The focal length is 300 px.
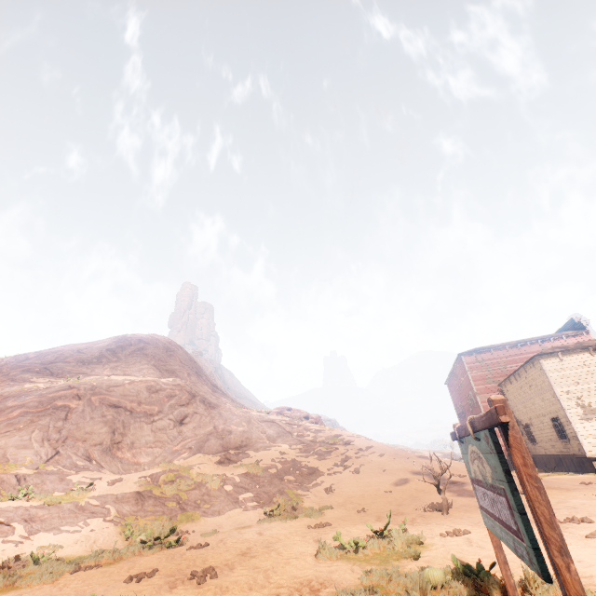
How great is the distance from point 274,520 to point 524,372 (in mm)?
21675

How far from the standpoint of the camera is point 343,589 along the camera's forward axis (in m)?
5.23

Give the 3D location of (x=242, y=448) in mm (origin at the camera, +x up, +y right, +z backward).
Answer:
(-10914, -4021, -21625)

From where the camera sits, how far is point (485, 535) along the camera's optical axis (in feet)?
24.5

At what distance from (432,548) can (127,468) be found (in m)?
19.2

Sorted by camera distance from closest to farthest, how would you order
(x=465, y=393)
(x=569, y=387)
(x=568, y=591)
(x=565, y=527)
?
(x=568, y=591) → (x=565, y=527) → (x=569, y=387) → (x=465, y=393)

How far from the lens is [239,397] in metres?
74.6

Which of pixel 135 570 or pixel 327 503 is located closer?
pixel 135 570

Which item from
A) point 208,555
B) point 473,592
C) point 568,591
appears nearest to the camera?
point 568,591

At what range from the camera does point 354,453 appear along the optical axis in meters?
21.5

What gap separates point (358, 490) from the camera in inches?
630

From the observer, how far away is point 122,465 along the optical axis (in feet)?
62.5

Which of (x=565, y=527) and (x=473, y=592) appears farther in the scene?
(x=565, y=527)

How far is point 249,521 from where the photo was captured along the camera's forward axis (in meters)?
12.9

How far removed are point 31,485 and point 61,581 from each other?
8002mm

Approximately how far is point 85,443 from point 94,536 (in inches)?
372

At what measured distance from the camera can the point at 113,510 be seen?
12.7 metres

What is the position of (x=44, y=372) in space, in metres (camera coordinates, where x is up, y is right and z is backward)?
(-7.74, -26.54, -31.17)

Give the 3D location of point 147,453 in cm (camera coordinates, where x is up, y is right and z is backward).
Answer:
(-1085, -1052, -2084)

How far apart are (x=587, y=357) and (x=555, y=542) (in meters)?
24.6

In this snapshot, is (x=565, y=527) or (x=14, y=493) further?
(x=14, y=493)

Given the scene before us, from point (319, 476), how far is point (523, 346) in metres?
26.2

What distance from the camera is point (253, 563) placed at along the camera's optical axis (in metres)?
7.18
